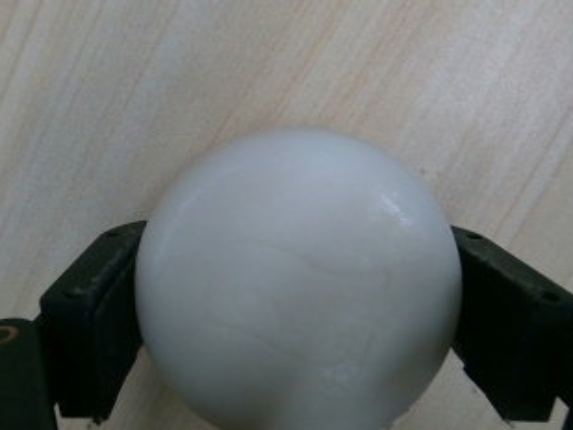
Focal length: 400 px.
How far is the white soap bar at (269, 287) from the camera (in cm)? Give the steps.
Real size ≈ 6.1 cm
Endpoints: (136, 287), (460, 287)
Size in pixels = 460 − 136 = 324 px
Depth = focal length × real size ÷ size in pixels = 400 × 6.1 ÷ 324 = 7.5 cm
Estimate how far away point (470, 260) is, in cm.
8.1
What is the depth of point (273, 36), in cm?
10.4
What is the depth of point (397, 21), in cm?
10.3
